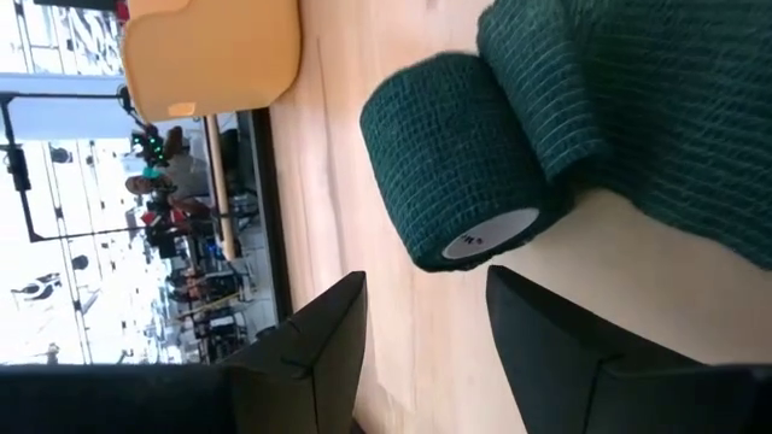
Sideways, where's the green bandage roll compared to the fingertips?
0.9 cm to the right

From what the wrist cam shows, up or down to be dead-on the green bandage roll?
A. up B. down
A.

